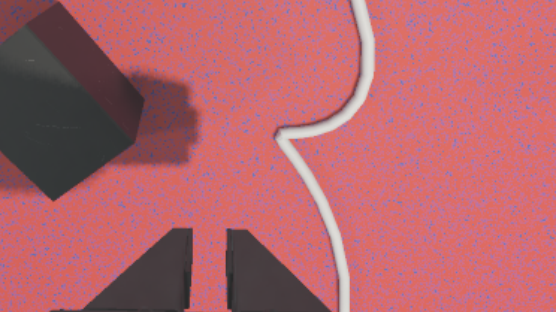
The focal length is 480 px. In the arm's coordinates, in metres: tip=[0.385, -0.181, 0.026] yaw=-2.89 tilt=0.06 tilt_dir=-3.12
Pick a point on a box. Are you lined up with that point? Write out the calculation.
Box: pixel (51, 102)
Where the gripper would land: (202, 140)
Offset right in the image ≈ -0.065 m
Offset up in the image ≈ 0.044 m
Image right, in the arm's axes = (cos(yaw), sin(yaw)) = (cos(-2.89), sin(-2.89)) = (-0.969, -0.249)
Image up, in the arm's axes = (-sin(yaw), cos(yaw)) = (0.249, -0.969)
Move = offset right · image right + offset up · image up = -0.065 · (-0.969, -0.249) + 0.044 · (0.249, -0.969) = (0.074, -0.026) m
Goal = tip + move = (0.385, -0.181) + (0.074, -0.026) = (0.459, -0.207) m
Length of the move = √(0.074² + (-0.026)²) = 0.078 m
Lined up (within 0.02 m)? 0.078 ≥ 0.02, so no
